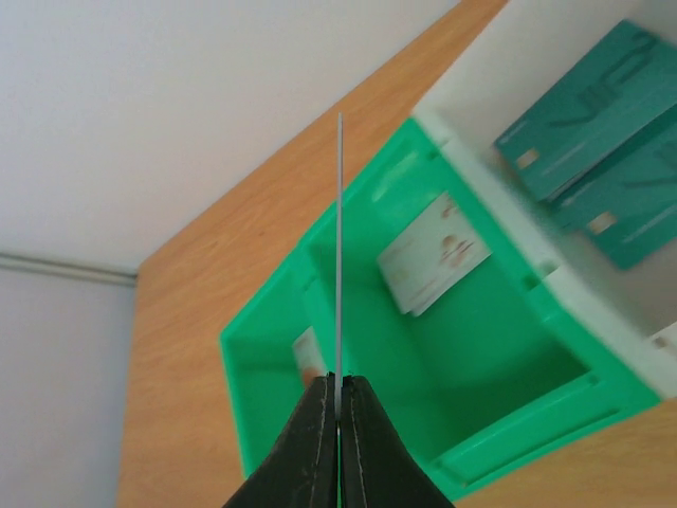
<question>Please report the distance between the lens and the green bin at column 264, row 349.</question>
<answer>Approximately 36.2 cm.</answer>
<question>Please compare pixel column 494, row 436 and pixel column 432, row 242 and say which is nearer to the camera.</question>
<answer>That would be pixel column 494, row 436.</answer>
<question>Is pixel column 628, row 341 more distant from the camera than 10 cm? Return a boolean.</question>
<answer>true</answer>
